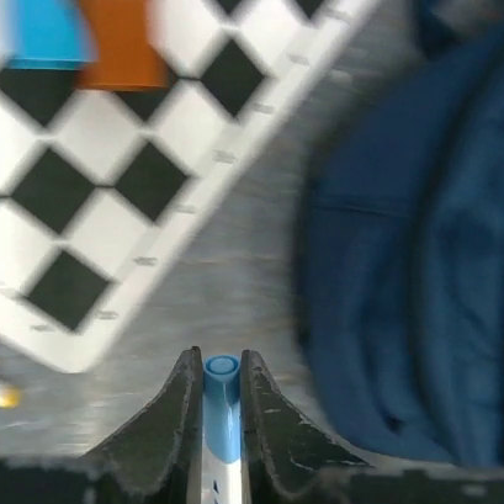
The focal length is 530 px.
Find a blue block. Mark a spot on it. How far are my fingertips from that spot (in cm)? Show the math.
Where the fingertips would meet: at (223, 364), depth ≈ 14.9 cm
Blue block: at (49, 30), depth ≈ 22.4 cm
Forward = object depth − fingertip depth = 22.4 − 14.9 = 7.5 cm
Right of the fingertips ≈ -7.4 cm
Down from the fingertips ≈ -13.2 cm
Straight-line distance = √(forward² + right² + down²) = √(7.5² + (-7.4)² + (-13.2)²) = 16.9 cm
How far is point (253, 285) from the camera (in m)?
0.338
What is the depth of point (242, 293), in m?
0.337
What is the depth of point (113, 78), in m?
0.240
